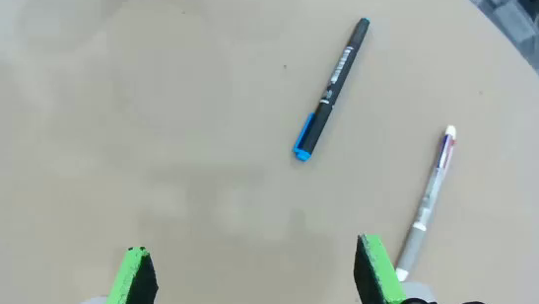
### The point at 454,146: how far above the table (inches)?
0.0

